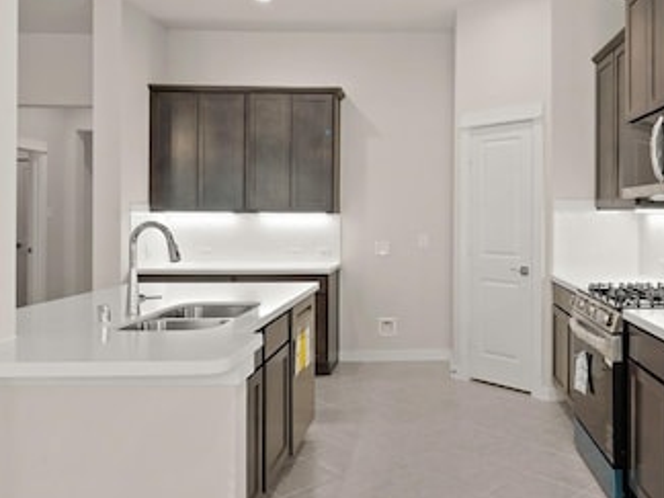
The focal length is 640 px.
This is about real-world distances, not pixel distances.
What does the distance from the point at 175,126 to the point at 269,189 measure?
3.28 ft

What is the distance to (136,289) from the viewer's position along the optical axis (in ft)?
9.89

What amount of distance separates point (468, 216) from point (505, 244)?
47 cm

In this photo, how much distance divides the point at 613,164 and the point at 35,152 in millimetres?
6180

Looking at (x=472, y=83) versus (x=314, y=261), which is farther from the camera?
(x=314, y=261)

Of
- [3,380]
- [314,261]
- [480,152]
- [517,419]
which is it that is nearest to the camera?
[3,380]

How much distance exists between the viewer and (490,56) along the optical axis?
5.10 metres

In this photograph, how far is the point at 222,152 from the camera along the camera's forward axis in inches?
237

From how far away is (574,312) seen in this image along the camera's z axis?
3.59 m

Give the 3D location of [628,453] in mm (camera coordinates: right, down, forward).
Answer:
(1355, 945, 2765)

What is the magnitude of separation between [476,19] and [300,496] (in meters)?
3.95

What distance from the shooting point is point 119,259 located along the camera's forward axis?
571 centimetres

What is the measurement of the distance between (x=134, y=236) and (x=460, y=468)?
79.5 inches

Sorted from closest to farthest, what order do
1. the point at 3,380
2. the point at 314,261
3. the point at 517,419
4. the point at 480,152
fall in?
the point at 3,380 → the point at 517,419 → the point at 480,152 → the point at 314,261

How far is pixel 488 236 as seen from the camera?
5.14 m

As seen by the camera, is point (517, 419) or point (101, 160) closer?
point (517, 419)

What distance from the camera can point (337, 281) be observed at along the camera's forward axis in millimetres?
5881

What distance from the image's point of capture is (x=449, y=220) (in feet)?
19.8

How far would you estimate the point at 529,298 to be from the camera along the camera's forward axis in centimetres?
476

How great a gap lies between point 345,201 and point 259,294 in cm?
275

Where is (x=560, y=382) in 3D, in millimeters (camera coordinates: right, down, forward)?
(1591, 931, 4273)

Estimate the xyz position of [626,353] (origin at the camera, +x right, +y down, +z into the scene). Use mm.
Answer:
(1341, 481, 2749)

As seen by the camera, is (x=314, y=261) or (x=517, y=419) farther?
(x=314, y=261)
